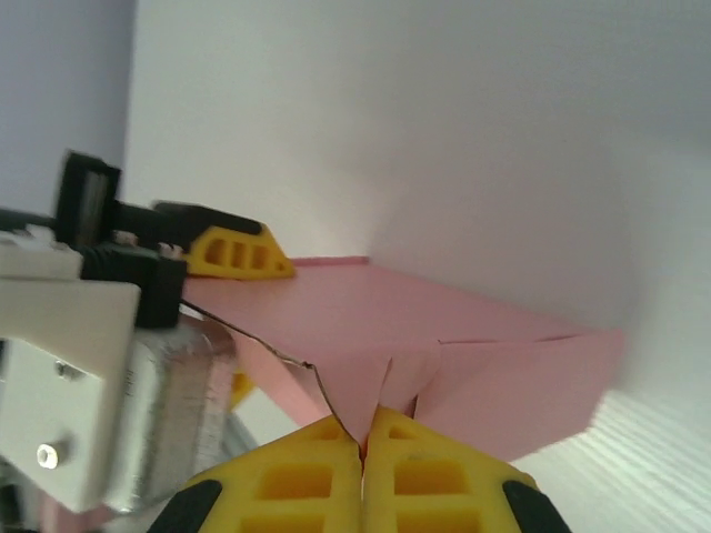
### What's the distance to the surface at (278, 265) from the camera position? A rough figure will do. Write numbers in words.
two hundred millimetres

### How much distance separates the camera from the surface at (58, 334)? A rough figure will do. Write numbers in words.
eighty-three millimetres

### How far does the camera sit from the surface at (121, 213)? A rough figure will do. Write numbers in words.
one hundred forty-six millimetres

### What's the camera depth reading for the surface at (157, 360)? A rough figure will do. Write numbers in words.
ninety-three millimetres

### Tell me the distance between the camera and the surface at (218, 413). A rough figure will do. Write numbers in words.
one hundred eight millimetres

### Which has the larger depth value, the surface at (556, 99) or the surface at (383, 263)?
the surface at (383, 263)

